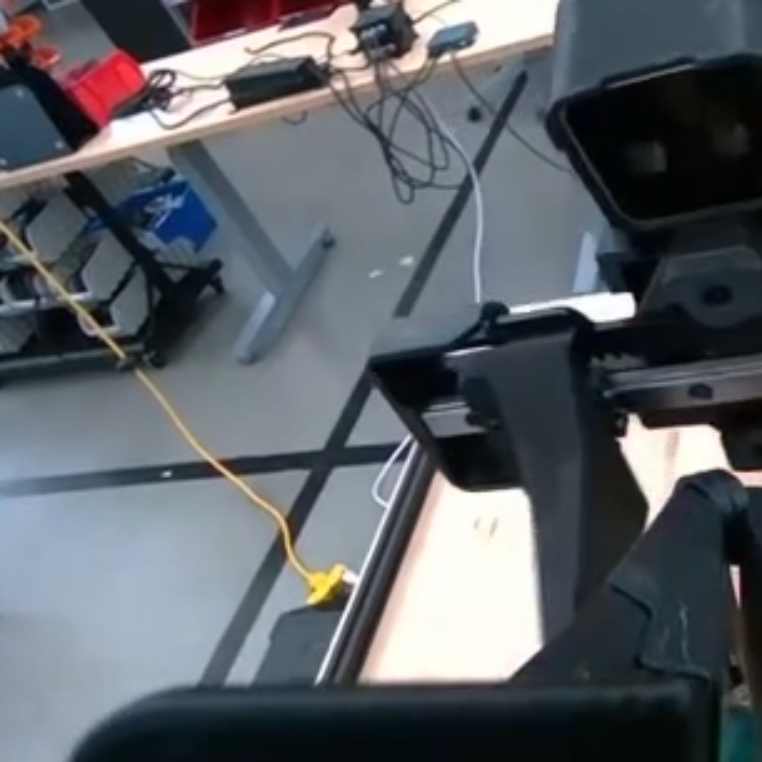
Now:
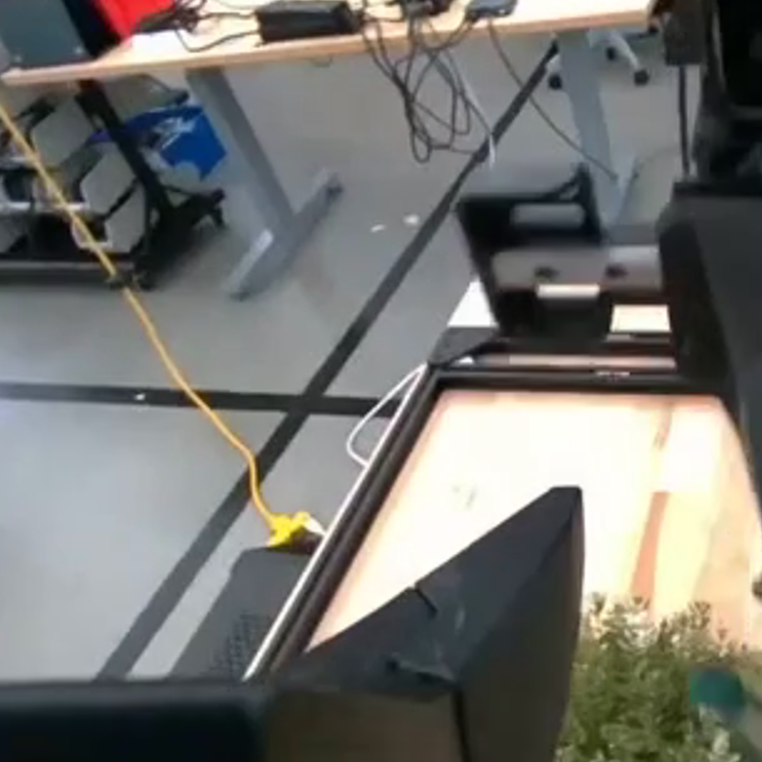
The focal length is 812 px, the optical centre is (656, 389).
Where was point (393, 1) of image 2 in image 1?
[356, 49]
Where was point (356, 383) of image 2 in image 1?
[374, 431]
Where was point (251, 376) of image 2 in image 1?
[271, 437]
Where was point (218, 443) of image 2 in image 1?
[248, 508]
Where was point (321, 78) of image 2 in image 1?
[300, 135]
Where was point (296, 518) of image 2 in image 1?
[333, 572]
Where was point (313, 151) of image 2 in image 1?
[302, 206]
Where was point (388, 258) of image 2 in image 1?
[389, 302]
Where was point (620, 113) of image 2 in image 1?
hidden
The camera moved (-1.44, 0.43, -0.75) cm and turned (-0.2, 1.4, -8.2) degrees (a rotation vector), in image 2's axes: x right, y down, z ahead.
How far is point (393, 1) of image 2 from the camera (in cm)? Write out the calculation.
In image 1: (356, 49)
Lens distortion: small
With the camera's turn undone = (356, 49) rotated by (0.2, -1.4, 8.2) degrees = (385, 2)
Shift in x = 385 - 393 = -8 px, too small to triangulate
Depth by eye ≈ 206.6 cm
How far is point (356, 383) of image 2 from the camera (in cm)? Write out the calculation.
In image 1: (374, 431)
Lens distortion: small
With the camera's turn undone = (374, 431) rotated by (0.2, -1.4, 8.2) degrees = (349, 386)
Shift in x = 349 - 356 = -7 px, too small to triangulate
Depth by eye ≈ 226.9 cm
